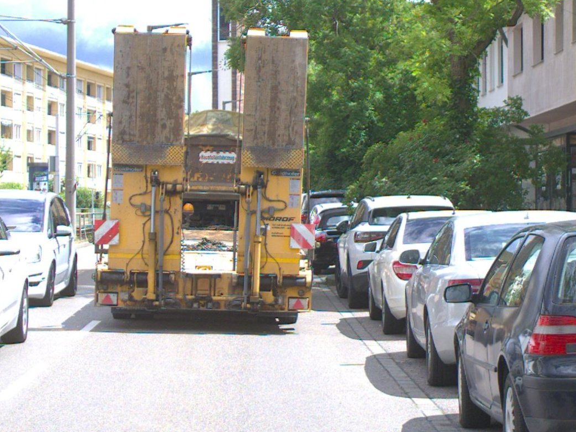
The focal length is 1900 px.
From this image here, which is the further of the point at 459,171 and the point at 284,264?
the point at 459,171

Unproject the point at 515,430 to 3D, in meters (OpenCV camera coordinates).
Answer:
(1.36, 1.27, 11.37)

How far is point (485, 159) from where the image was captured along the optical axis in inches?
1305

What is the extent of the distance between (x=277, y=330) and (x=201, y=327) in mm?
942

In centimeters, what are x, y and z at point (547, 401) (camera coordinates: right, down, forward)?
(140, 100, 1029)

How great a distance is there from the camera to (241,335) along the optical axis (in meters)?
21.9

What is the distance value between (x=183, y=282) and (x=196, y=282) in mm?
160

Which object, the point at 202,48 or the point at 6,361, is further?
the point at 202,48

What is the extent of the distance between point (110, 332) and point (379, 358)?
3.97 meters

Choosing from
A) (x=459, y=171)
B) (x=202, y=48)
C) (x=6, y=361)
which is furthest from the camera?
(x=459, y=171)

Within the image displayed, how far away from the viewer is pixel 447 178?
33.4 meters

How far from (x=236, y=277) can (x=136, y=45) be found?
287 centimetres

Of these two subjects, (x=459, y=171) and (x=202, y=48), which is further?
(x=459, y=171)

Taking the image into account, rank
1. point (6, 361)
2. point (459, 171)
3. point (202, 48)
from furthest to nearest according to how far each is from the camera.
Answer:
1. point (459, 171)
2. point (202, 48)
3. point (6, 361)

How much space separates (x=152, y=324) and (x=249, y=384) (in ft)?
23.3

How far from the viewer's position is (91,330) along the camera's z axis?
2197cm

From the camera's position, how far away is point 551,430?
10362 millimetres

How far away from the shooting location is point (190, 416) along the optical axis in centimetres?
1387

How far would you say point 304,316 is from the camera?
21.9 metres

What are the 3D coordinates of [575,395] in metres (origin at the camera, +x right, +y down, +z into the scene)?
(1.52, 0.95, 10.13)

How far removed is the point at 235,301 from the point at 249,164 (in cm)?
1118

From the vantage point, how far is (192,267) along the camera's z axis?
21.6 m

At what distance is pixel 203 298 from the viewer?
21732 millimetres
